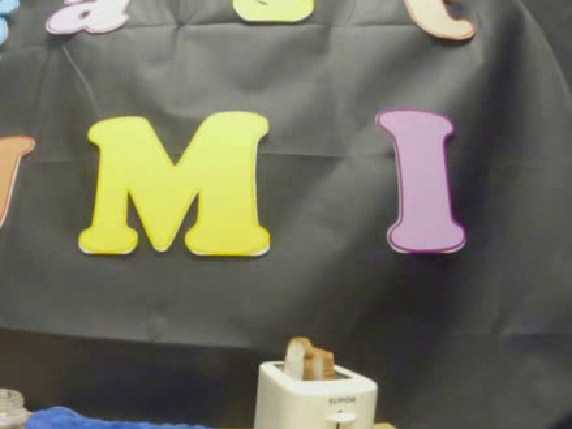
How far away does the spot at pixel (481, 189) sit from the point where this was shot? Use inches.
26
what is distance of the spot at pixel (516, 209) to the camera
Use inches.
26
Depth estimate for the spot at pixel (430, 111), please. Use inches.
28
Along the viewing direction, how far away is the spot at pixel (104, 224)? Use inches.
26
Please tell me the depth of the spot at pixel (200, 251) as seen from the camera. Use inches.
25
